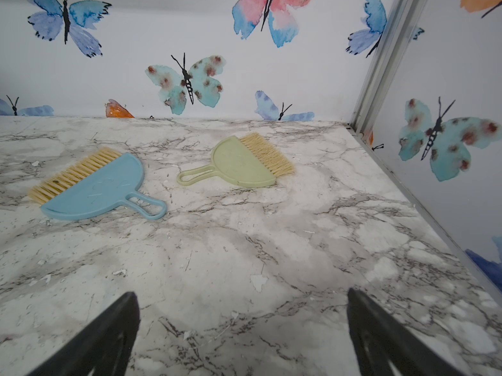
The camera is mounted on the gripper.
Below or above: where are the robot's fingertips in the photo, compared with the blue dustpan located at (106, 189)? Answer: below
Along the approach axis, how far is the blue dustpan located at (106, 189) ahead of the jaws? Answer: 17.2 cm
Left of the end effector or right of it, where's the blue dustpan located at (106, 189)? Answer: left
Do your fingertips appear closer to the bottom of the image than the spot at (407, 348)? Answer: no
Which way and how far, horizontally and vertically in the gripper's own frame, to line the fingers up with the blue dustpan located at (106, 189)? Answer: left 16.5 cm and down 3.9 cm
